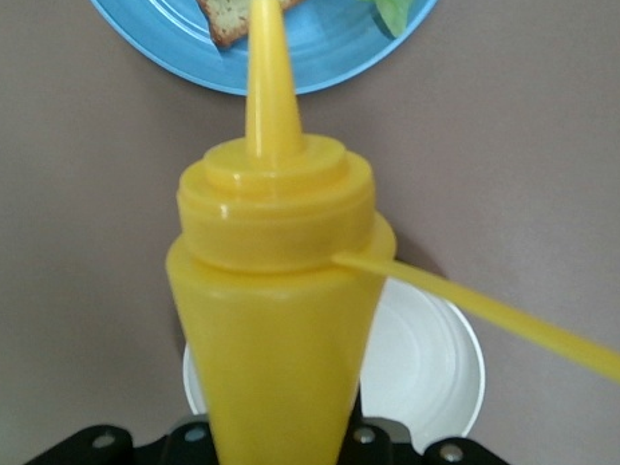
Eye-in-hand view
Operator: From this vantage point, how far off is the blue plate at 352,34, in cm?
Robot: Approximately 26.7 cm.
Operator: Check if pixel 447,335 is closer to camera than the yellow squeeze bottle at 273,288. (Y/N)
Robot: N.
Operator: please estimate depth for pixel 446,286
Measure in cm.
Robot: Approximately 31.4 cm.
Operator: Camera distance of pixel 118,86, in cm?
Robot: Approximately 30.8 cm.
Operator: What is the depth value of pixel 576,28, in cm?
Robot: Approximately 26.5 cm.
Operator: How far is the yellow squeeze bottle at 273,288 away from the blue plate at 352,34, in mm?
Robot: Approximately 214 mm.
